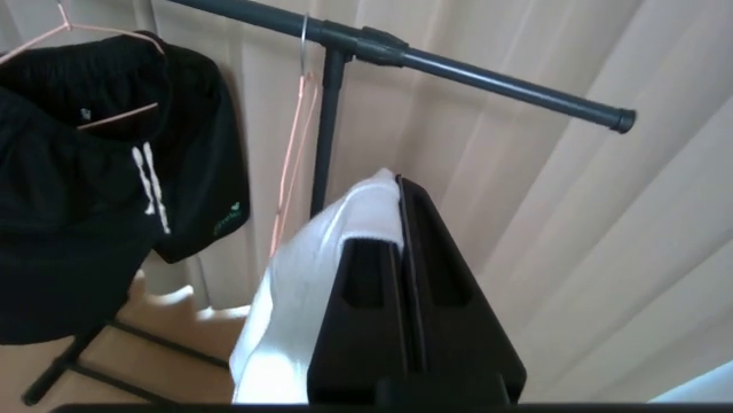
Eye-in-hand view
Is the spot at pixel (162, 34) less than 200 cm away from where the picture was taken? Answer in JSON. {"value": true}
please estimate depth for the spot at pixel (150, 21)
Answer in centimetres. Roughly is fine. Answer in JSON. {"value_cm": 70}
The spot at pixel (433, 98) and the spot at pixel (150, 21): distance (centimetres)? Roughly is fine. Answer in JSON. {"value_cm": 55}
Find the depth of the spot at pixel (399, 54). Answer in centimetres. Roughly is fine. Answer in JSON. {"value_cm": 38}
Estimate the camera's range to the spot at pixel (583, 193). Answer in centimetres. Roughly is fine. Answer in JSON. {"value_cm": 73}
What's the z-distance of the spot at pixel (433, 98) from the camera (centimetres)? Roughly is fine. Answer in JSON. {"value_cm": 71}
